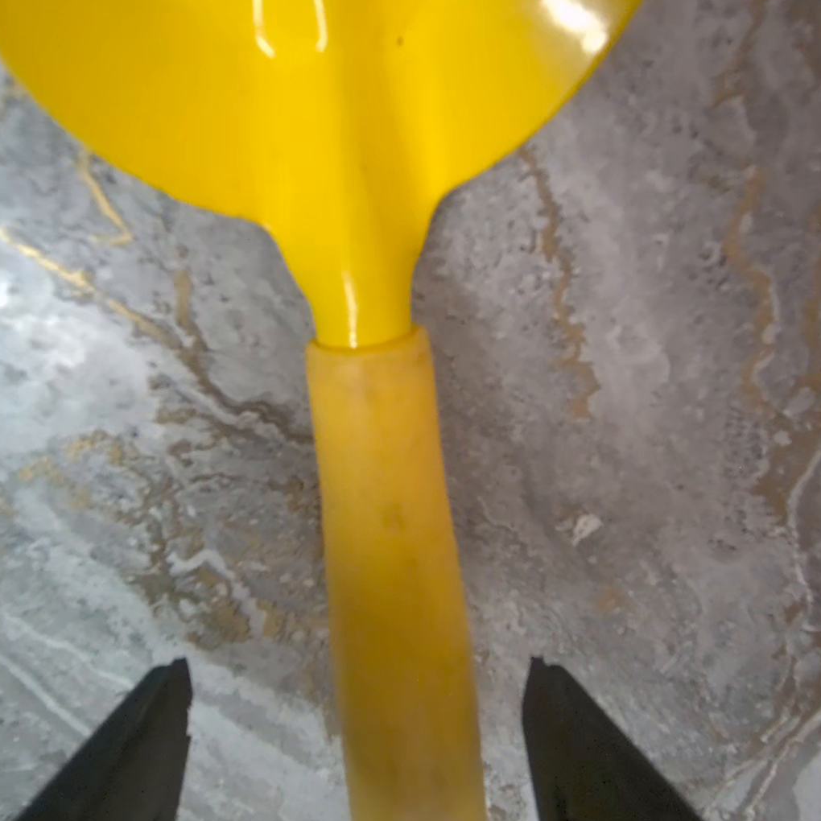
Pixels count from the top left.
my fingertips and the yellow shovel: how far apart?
9.2 centimetres
